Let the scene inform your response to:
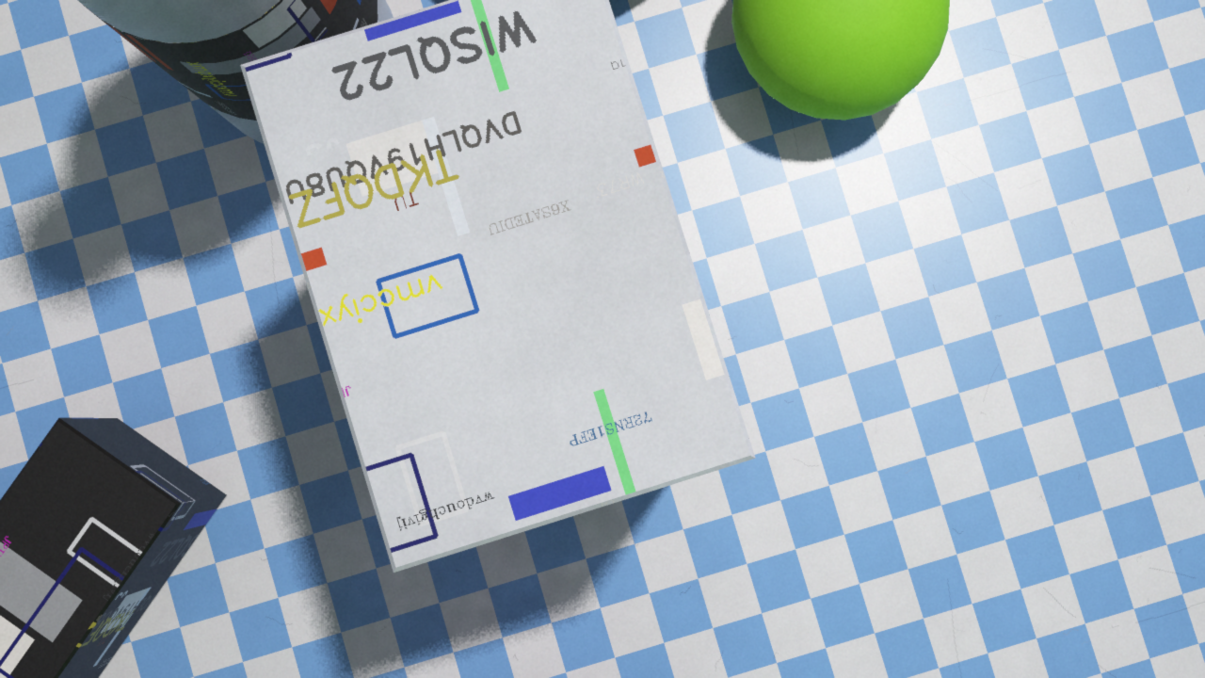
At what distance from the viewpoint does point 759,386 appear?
402 mm

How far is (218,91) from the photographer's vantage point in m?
0.336

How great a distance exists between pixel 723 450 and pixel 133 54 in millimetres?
257

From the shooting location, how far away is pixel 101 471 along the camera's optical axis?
14.03 inches

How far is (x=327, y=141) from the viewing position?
245 mm

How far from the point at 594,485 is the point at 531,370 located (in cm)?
2.3

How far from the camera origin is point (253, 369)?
403 millimetres

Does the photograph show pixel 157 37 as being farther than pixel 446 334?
Yes

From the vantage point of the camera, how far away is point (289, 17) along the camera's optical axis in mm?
303

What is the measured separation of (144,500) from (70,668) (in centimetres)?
5.0

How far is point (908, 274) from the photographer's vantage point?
40.4 centimetres

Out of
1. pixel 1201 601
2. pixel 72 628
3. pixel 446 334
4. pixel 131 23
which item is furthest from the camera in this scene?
pixel 1201 601

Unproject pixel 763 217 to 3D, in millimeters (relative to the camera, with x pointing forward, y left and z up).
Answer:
(405, -48, 37)

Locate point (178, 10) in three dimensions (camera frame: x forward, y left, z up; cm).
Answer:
(27.2, 8.5, 6.6)

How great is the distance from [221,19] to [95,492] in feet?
0.461

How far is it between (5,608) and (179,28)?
168mm

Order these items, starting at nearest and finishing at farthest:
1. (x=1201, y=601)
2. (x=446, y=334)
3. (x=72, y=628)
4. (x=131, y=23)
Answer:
(x=446, y=334)
(x=131, y=23)
(x=72, y=628)
(x=1201, y=601)

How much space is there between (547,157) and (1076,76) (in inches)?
8.98

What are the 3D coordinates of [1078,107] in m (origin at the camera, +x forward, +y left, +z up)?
(0.407, -0.143, 0.070)

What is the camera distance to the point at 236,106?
13.84 inches

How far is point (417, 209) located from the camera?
9.60 inches

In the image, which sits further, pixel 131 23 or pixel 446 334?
pixel 131 23
